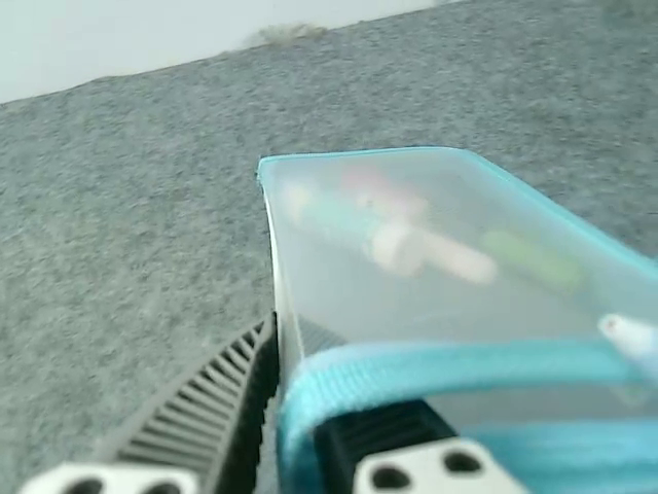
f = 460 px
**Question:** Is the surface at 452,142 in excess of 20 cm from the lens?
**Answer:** yes

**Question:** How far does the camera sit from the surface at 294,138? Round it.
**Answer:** 30 cm

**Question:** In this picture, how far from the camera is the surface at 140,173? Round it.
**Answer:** 29 cm

